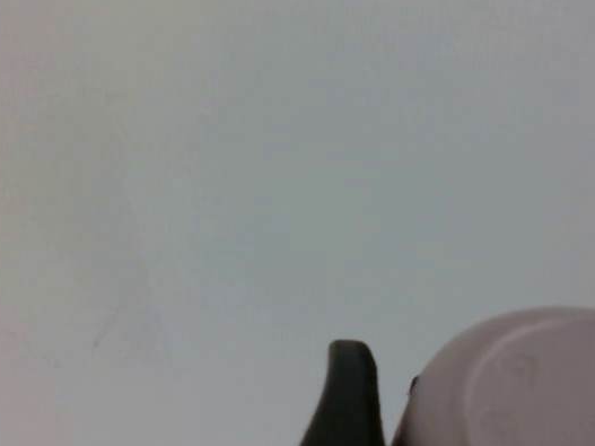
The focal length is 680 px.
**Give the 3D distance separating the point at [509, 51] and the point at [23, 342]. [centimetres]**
56.2 centimetres.

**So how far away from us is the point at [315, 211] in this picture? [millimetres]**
641 millimetres.

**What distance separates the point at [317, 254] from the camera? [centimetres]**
66.2 centimetres.

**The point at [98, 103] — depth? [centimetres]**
60.8 centimetres.

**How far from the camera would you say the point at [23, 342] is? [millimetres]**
733 millimetres.

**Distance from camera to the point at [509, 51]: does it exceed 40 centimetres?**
Yes.

